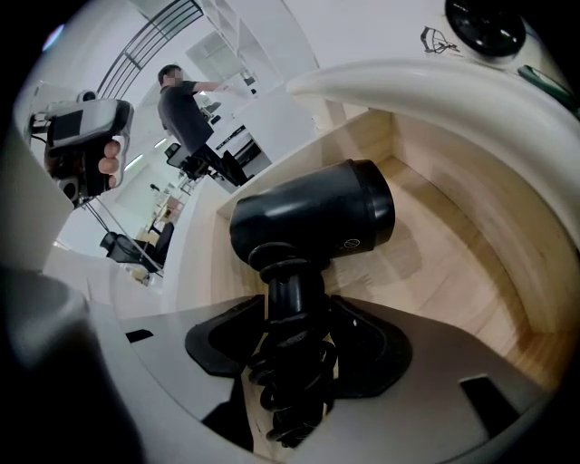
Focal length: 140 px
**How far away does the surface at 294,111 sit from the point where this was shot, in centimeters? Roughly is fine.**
About 73 cm.

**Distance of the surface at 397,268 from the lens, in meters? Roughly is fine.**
About 0.11 m.

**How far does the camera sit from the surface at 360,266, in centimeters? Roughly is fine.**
About 13 cm.

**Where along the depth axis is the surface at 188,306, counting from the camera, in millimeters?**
About 75 mm.

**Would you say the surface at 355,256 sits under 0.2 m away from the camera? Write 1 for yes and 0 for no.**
1

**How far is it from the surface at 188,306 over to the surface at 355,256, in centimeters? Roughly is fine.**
About 15 cm.

